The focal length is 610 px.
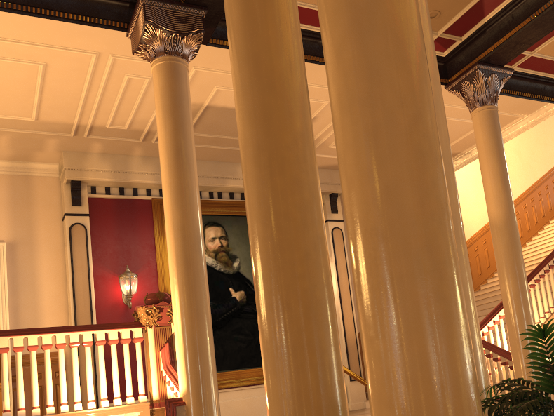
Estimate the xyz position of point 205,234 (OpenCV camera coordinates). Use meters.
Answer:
(-1.28, 0.50, 11.29)

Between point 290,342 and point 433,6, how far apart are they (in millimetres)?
5991

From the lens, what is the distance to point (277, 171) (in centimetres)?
271

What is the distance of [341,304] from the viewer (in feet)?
38.9

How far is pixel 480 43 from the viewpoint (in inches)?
318

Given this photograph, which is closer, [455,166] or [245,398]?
[245,398]

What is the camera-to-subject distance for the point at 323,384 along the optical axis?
8.00ft

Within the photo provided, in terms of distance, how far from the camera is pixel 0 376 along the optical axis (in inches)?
559

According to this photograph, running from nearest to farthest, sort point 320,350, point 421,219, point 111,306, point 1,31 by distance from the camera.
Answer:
point 421,219 < point 320,350 < point 1,31 < point 111,306

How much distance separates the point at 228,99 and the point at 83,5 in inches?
117

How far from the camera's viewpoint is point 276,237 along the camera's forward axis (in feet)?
8.63

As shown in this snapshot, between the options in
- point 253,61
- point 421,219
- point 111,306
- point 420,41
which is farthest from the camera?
point 111,306

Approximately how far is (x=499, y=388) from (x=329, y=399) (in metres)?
0.72

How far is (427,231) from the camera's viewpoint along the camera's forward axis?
1.85 m

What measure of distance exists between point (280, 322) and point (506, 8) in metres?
6.38

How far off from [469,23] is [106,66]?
4543 millimetres

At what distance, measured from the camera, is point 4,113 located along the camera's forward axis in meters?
9.06

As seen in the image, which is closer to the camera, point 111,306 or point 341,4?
point 341,4

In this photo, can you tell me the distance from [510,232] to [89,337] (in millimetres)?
5199

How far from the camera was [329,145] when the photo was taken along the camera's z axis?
11273 millimetres

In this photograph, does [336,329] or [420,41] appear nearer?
[420,41]

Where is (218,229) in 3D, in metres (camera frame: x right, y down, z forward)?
(-1.06, 0.42, 11.42)

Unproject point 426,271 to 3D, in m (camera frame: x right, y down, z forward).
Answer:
(0.45, 0.19, 1.80)
